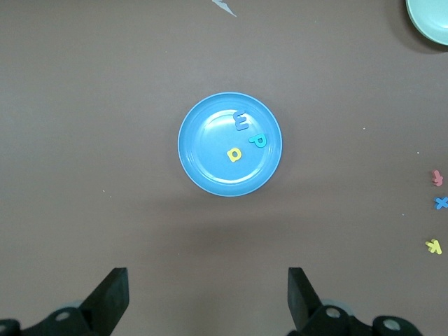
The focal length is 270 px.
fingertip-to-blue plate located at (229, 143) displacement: right by 2 cm / up by 8 cm / forward by 38 cm
